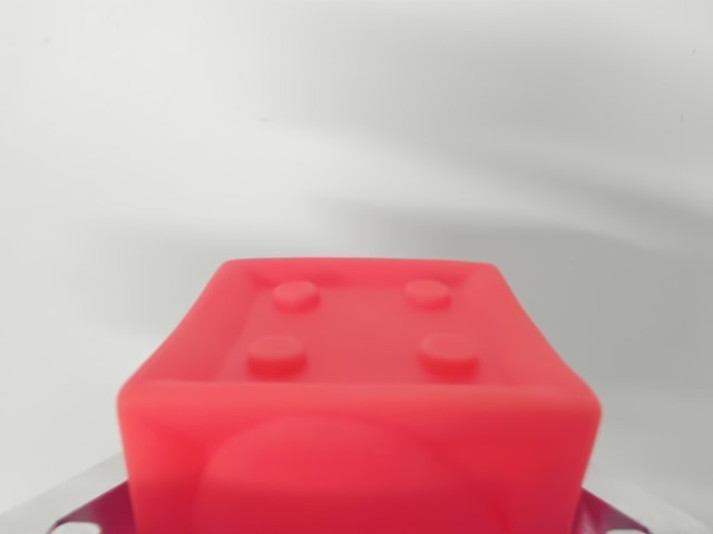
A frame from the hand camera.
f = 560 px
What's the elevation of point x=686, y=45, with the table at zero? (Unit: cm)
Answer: 0.0cm.
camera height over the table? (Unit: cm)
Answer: 18.7cm.
